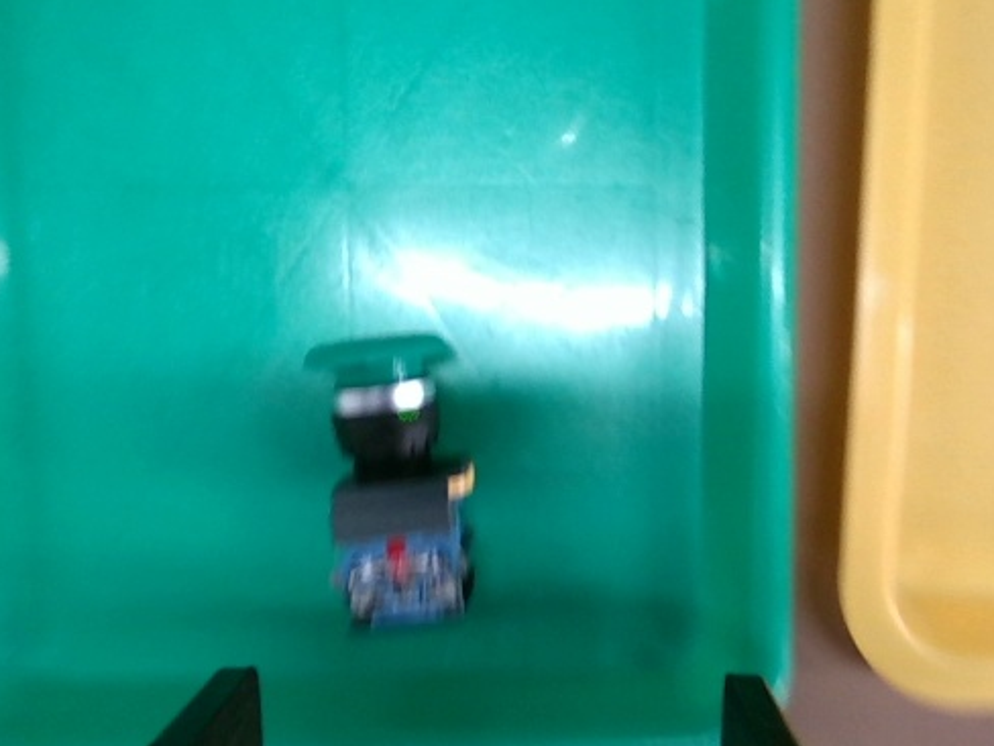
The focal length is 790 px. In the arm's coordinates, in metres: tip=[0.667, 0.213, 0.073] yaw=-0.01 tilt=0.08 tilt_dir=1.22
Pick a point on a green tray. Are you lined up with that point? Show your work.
Green tray: pixel (204, 147)
Going straight down, the gripper lands at: (506, 593)
Error right in the image ≈ -0.086 m
Error up in the image ≈ 0.134 m
Image right, in the arm's axes = (cos(yaw), sin(yaw)) = (cos(-0.01), sin(-0.01)) = (1.000, -0.010)
Image up, in the arm's axes = (-sin(yaw), cos(yaw)) = (0.010, 1.000)
Move = error right × image right + error up × image up = -0.086 × (1.000, -0.010) + 0.134 × (0.010, 1.000) = (-0.085, 0.135) m
Goal = tip + move = (0.667, 0.213) + (-0.085, 0.135) = (0.582, 0.348) m
Length of the move = √((-0.085)² + 0.135²) = 0.160 m
Lined up (within 0.02 m)? 0.160 ≥ 0.02, so no
